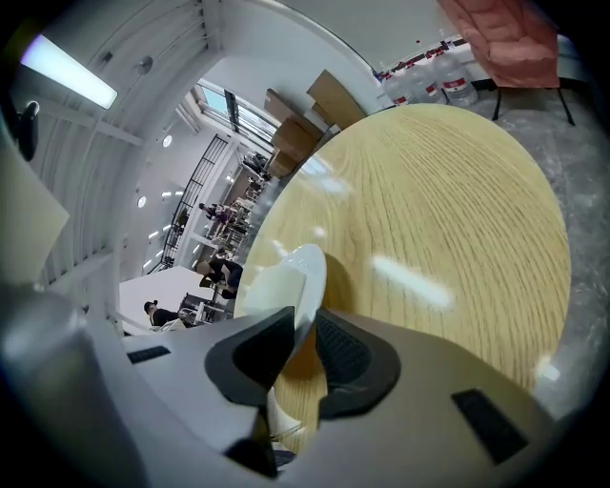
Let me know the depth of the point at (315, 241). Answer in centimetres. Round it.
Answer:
19 centimeters
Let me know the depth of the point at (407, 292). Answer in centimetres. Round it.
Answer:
8 centimeters
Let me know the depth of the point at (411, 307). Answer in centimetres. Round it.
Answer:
7 centimeters
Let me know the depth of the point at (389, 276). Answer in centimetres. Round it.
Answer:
9 centimeters
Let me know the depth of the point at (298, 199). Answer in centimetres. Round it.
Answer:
31 centimeters
